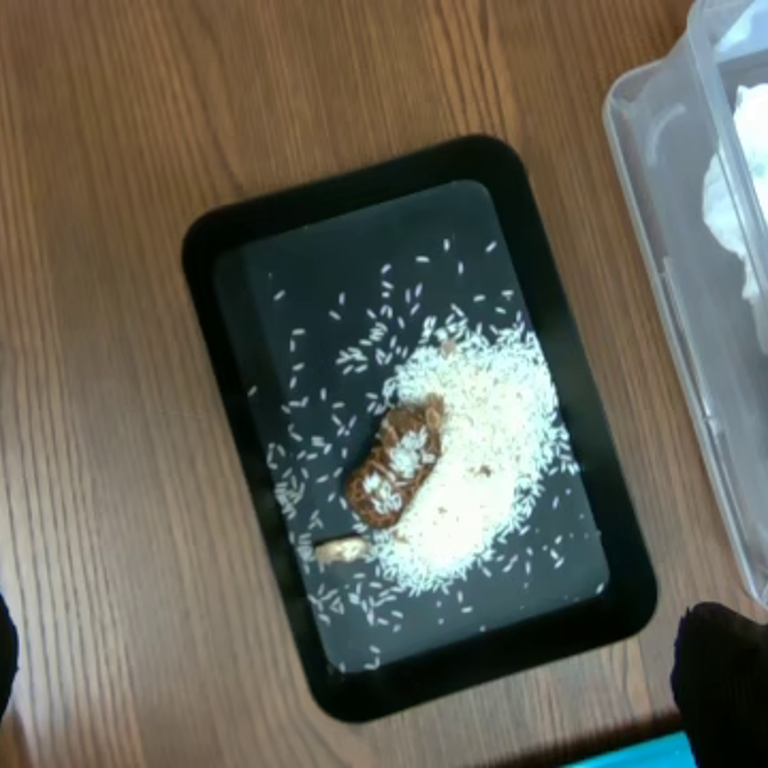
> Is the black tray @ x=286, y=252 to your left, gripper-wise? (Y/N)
Y
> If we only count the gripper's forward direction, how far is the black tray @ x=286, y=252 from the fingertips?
12.5 inches
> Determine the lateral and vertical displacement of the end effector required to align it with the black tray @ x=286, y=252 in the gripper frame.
1.4 inches to the left / 1.3 inches down
